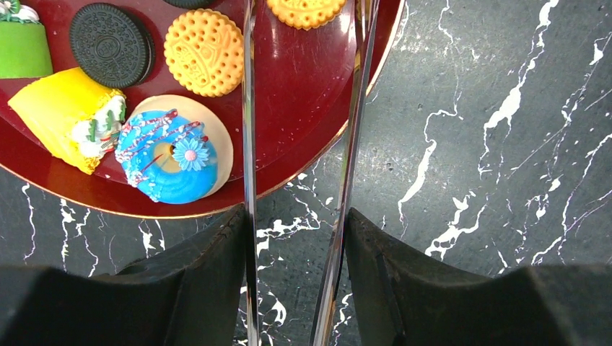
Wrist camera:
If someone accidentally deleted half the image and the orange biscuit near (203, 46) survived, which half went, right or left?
right

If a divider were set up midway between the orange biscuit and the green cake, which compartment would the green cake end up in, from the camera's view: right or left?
left

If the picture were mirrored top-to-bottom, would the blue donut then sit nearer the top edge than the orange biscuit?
yes

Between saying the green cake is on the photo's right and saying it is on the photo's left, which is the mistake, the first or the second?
the first

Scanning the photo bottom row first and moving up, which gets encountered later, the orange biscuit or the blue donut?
the orange biscuit

